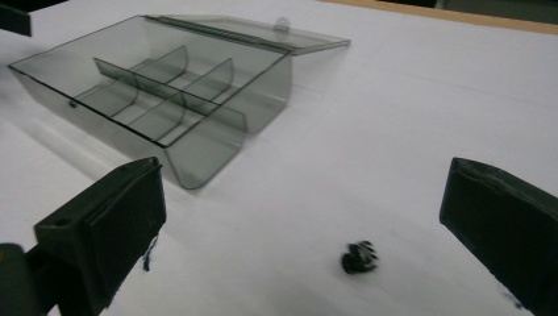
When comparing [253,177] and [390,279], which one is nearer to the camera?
[390,279]

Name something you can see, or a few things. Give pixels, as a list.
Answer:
- box (165, 99)

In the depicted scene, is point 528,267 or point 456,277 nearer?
point 528,267

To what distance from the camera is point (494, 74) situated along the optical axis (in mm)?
259

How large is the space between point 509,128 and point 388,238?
0.460 ft

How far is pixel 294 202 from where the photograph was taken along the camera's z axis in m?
0.17

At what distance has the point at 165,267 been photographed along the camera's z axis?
146 mm

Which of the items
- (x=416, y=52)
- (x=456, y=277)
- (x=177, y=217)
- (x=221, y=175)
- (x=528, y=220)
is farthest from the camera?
(x=416, y=52)

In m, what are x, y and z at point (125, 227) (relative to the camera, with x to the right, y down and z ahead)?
(-0.036, 0.017, 0.068)

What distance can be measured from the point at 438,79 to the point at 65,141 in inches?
12.52

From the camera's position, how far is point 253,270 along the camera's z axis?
0.469ft

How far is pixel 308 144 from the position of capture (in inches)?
8.07

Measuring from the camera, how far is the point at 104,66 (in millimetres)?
259

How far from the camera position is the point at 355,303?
0.13m

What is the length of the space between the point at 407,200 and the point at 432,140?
0.06m

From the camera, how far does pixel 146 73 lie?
250 millimetres

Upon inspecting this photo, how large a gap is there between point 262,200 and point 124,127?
87 millimetres

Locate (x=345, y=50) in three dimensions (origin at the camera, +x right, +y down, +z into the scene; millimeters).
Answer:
(72, -114, 305)
